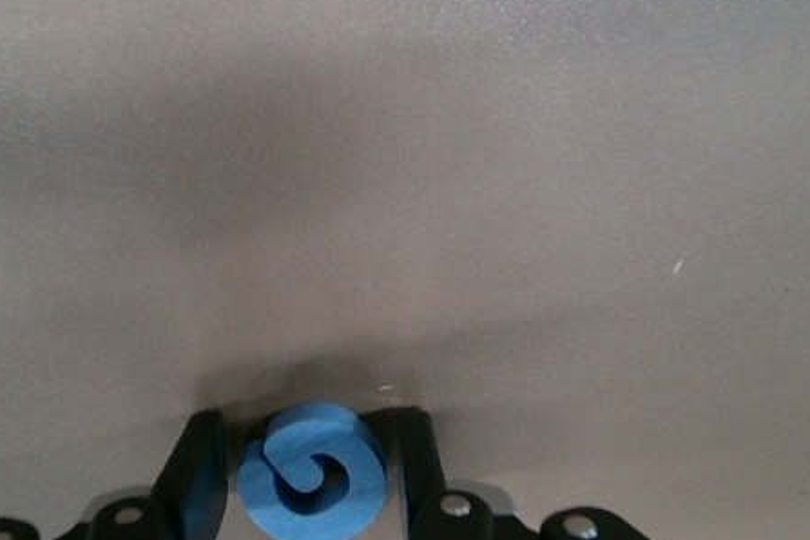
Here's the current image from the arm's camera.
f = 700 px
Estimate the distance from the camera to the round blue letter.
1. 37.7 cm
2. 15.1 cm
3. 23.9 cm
2
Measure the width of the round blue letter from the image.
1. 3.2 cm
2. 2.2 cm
1
